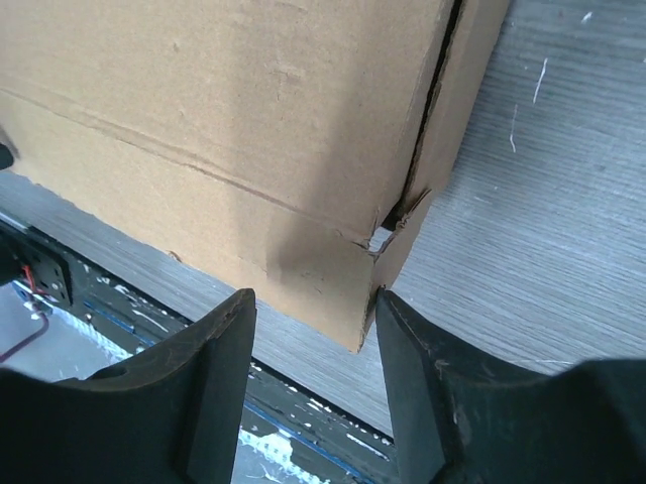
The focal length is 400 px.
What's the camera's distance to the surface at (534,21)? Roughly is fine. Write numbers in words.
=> fifteen centimetres
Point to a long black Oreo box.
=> no long black Oreo box in view
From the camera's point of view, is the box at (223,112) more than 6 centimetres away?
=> yes
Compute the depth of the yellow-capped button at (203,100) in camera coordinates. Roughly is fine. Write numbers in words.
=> no yellow-capped button visible
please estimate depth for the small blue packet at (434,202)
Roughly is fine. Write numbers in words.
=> not in frame
